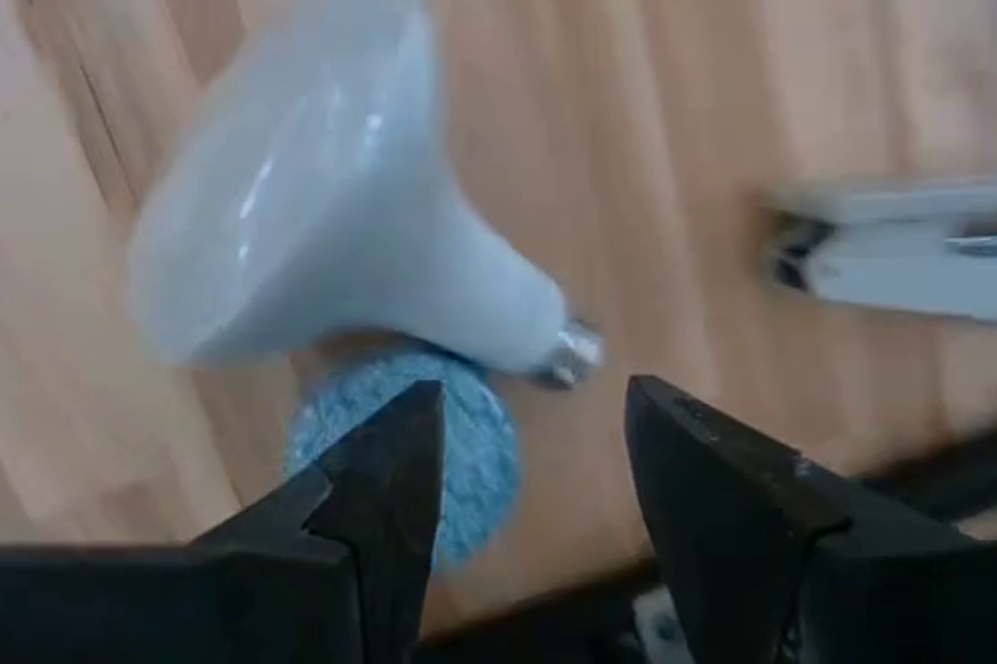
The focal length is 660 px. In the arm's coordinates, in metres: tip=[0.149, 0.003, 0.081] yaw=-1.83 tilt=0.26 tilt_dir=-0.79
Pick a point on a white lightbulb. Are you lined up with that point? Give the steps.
White lightbulb: at (299, 205)
Where the gripper would land: (492, 350)
Gap right in the image ≈ -0.041 m
Gap up in the image ≈ 0.036 m
Image right, in the arm's axes = (cos(yaw), sin(yaw)) = (cos(-1.83), sin(-1.83)) = (-0.256, -0.967)
Image up, in the arm's axes = (-sin(yaw), cos(yaw)) = (0.967, -0.256)
Move = gap right * image right + gap up * image up = -0.041 * (-0.256, -0.967) + 0.036 * (0.967, -0.256) = (0.045, 0.030) m
Goal = tip + move = (0.149, 0.003) + (0.045, 0.030) = (0.194, 0.033) m
Length of the move = sqrt(0.045^2 + 0.030^2) = 0.054 m
Lined up (within 0.02 m)? 0.054 >= 0.02, so no
